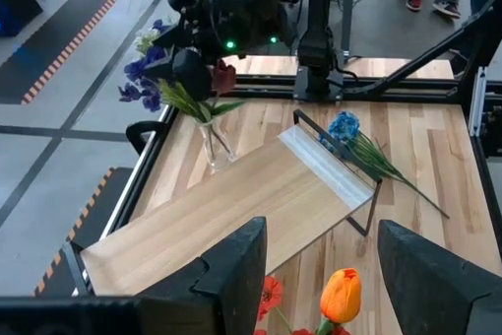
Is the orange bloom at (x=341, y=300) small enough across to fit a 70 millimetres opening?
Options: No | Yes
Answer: Yes
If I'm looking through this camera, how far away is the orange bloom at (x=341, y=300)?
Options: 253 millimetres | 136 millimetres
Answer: 253 millimetres
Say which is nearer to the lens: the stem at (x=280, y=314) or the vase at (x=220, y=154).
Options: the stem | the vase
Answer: the stem
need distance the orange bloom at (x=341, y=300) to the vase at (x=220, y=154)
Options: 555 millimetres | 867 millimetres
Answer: 555 millimetres
